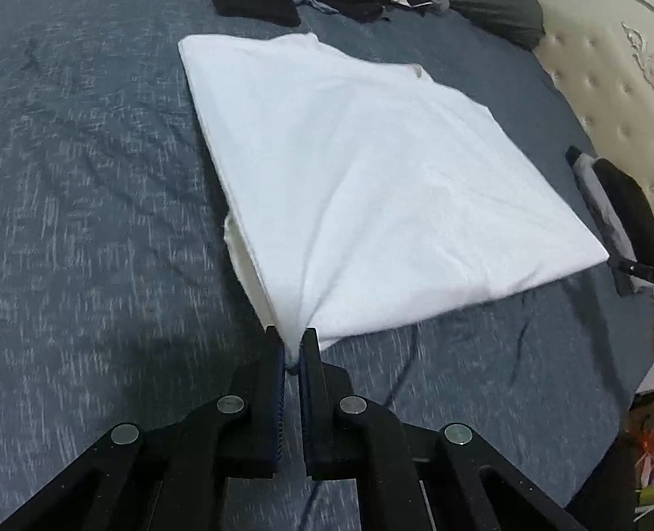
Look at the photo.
1. Camera distance of the surface at (x=188, y=16) (centimeters)?
Around 26.9 centimetres.
2. Distance from the surface at (x=470, y=50) to the surface at (x=77, y=206) (centimeters)?
Around 83.1 centimetres.
3. For this image, determine the depth of the surface at (x=45, y=61). Answer in centimeters.
Around 17.7 centimetres.
4. Say the depth of the surface at (x=470, y=400). Answer in centimeters.
Around 26.0 centimetres.
5. Would you say the surface at (x=470, y=50) sits under 90 centimetres away from the camera?
Yes.
6. the camera and the surface at (x=188, y=479) less than 10 centimetres apart?
Yes.
7. How much distance separates the camera from the surface at (x=350, y=185) (centimeters)?
Around 19.3 centimetres.
